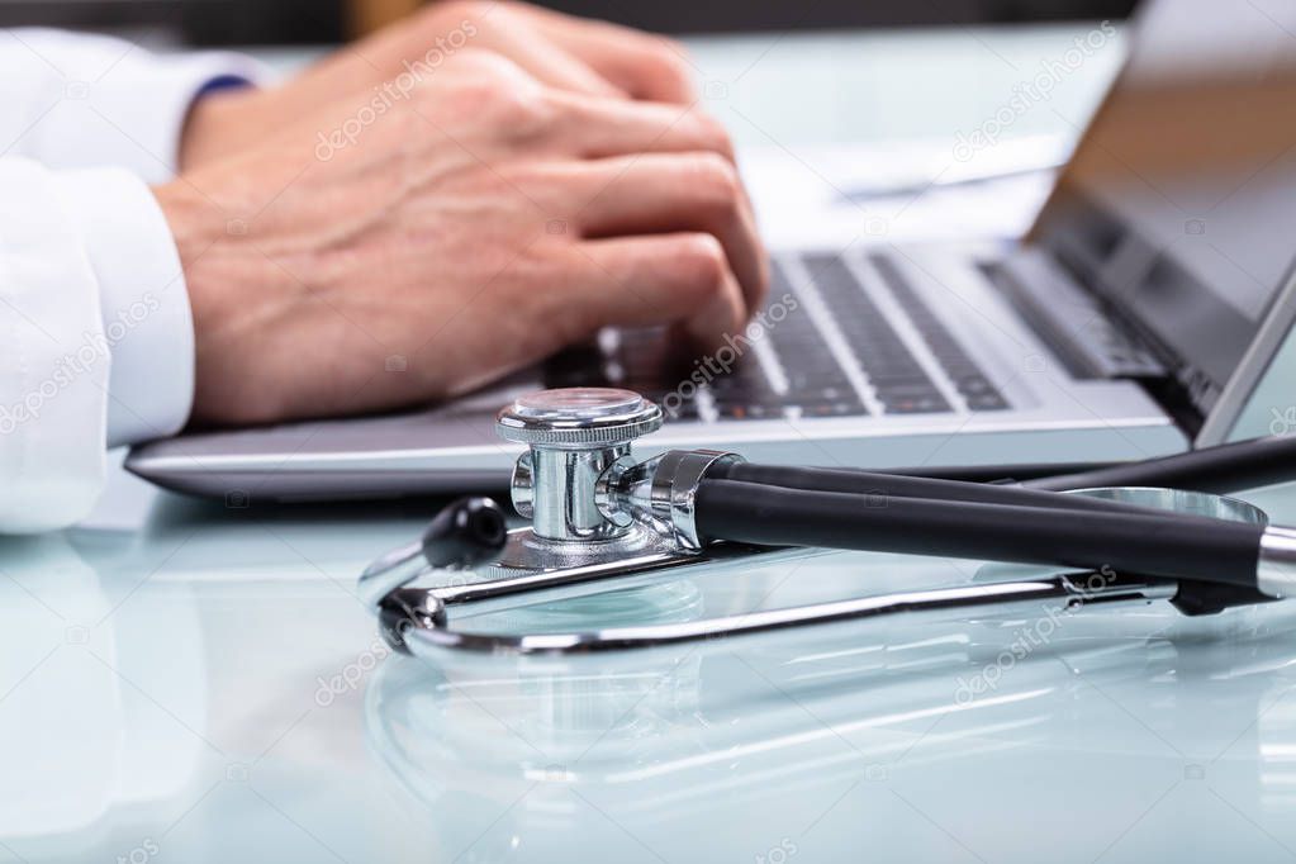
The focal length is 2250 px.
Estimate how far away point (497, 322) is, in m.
0.55
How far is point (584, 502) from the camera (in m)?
0.43
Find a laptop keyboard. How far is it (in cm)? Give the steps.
Position in the image: (797, 359)
Opposite edges: (545, 370), (964, 351)
Span in pixels = sqrt((964 - 545)^2 + (370 - 351)^2) = 419 px
True span ≈ 10.5 cm
Distance = focal length * true span / span in pixels = 2250 * 10.5 / 419 = 56.4 cm
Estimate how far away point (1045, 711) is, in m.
0.40
